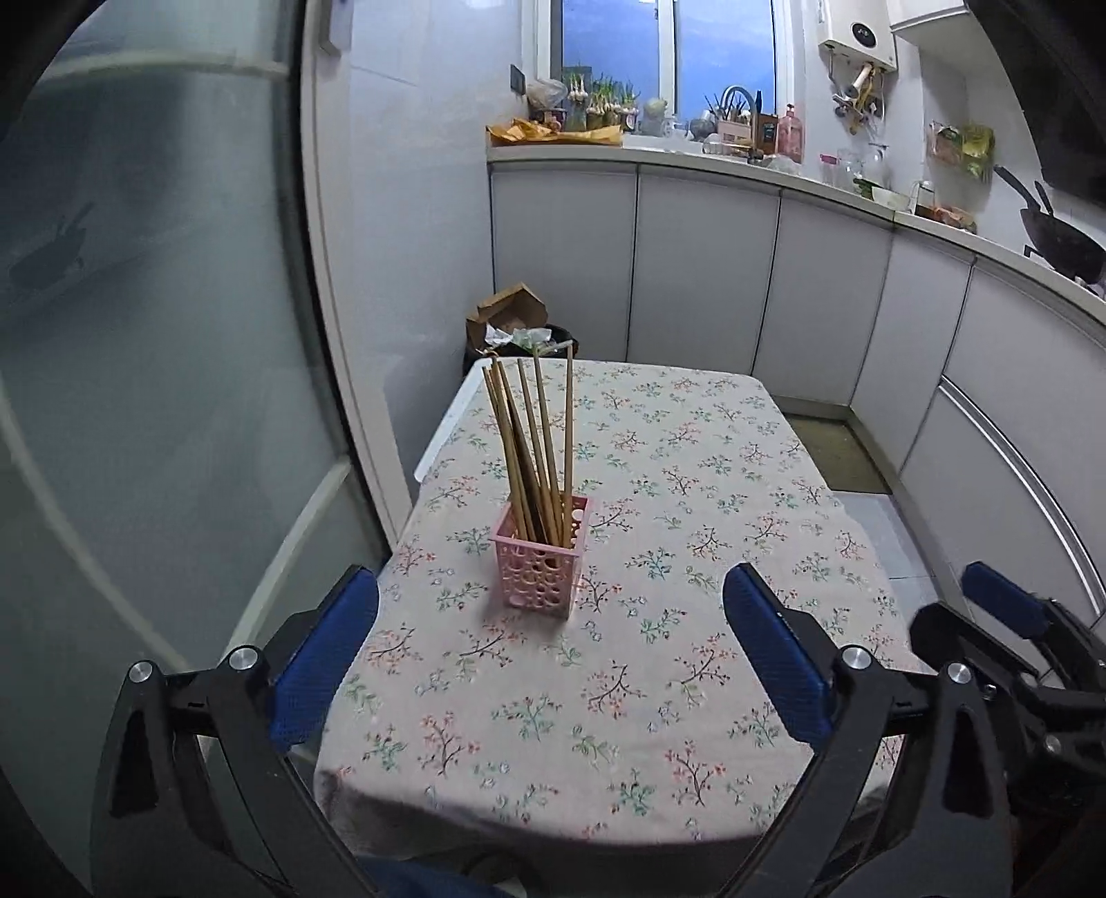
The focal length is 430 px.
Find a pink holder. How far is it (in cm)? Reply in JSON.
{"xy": [539, 575], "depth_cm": 36.7}
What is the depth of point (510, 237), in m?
1.095
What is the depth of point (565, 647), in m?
0.368
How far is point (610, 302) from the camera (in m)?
1.165
